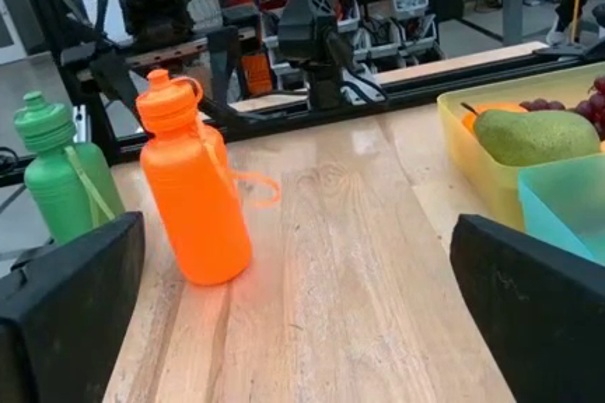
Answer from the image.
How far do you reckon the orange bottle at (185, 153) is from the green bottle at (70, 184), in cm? The distance is about 12.1 cm.
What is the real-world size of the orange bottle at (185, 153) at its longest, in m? Looks like 0.195 m.
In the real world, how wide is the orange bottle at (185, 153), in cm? Close to 6.4 cm.
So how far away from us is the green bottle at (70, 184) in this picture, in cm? 40.0 cm from the camera.
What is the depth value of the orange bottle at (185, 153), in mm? It's roughly 354 mm from the lens.
